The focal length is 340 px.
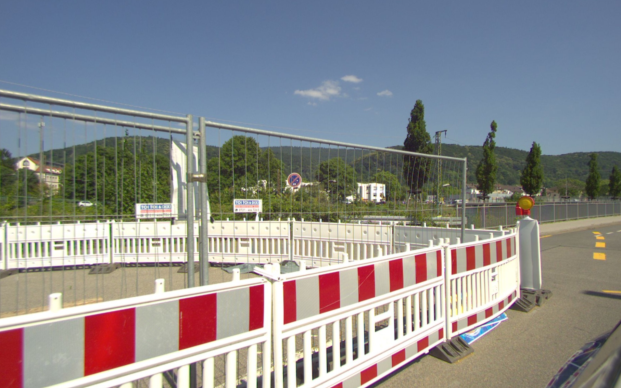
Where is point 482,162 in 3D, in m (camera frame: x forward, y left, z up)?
(21.25, -10.63, 1.90)

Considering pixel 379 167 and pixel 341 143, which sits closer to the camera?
pixel 341 143

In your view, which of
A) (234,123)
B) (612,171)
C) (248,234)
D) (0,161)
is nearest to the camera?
(0,161)

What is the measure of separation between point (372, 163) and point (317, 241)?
4175 millimetres

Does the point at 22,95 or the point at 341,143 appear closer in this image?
the point at 22,95

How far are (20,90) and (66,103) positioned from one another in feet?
0.63

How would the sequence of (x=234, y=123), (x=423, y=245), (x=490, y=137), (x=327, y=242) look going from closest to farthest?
(x=234, y=123)
(x=423, y=245)
(x=327, y=242)
(x=490, y=137)

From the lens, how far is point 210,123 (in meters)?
2.30

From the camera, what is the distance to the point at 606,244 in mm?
11375

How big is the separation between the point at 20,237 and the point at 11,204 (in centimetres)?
746

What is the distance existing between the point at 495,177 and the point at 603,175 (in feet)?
69.7

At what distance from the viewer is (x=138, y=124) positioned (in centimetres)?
217

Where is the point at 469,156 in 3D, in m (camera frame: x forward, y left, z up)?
(4.29, -1.98, 0.45)

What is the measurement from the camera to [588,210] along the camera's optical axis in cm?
2656

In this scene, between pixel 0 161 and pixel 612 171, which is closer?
pixel 0 161

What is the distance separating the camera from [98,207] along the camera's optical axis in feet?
42.9

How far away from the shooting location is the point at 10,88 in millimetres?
1628

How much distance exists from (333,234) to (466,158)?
11.0ft

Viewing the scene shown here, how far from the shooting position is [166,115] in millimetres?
2102

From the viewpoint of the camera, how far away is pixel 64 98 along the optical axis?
1.76m

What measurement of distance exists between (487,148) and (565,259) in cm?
1376

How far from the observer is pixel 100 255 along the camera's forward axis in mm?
7852

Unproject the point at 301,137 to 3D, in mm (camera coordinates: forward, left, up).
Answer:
(2681, 69, 428)
